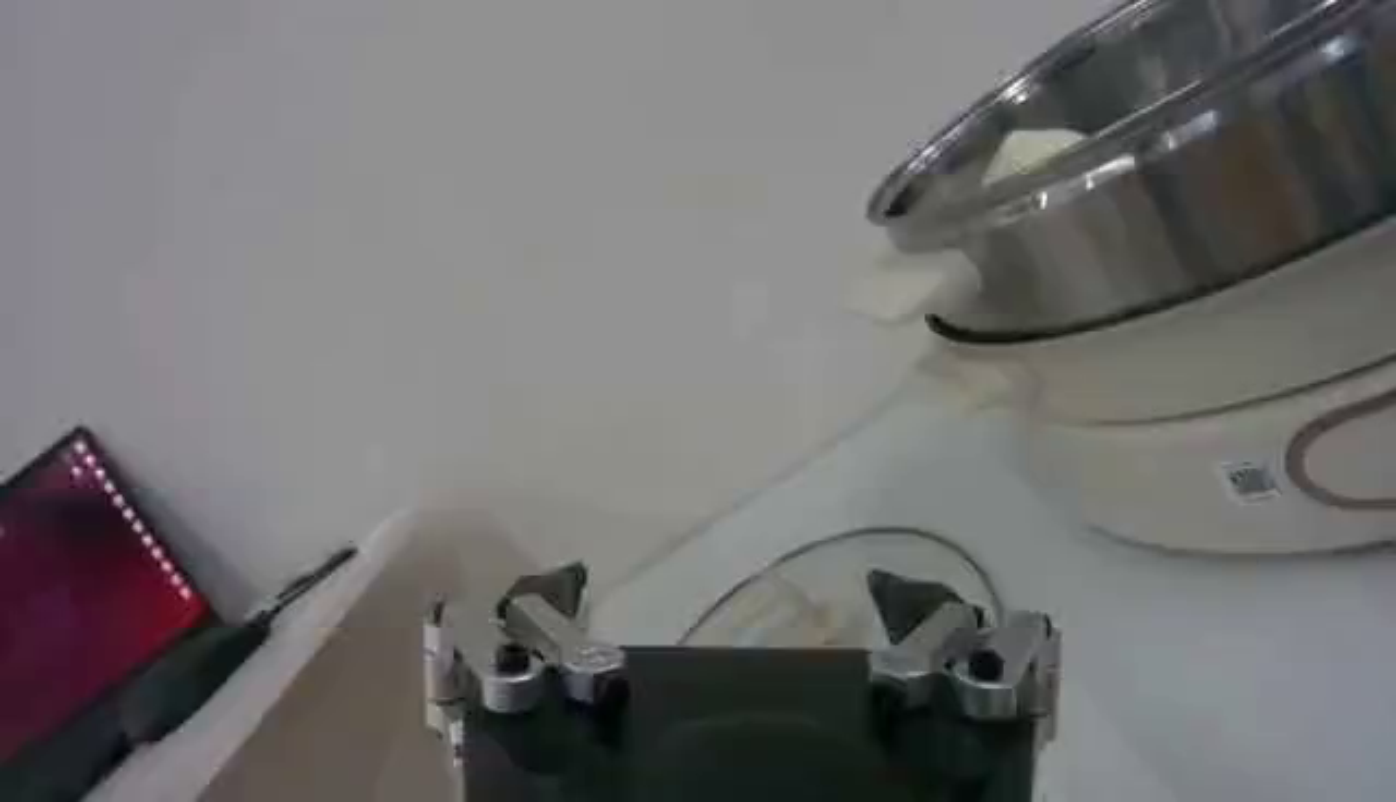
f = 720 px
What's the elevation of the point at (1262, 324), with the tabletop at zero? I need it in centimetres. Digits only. 13.0
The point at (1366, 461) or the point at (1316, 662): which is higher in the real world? point at (1366, 461)
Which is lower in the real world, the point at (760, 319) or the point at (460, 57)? point at (760, 319)
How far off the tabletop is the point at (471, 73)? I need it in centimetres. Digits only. 46.8
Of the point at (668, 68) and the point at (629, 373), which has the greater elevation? point at (668, 68)
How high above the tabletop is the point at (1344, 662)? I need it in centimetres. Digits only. 0.0
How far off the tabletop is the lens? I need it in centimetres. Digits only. 30.6
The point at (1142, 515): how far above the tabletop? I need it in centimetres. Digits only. 3.5
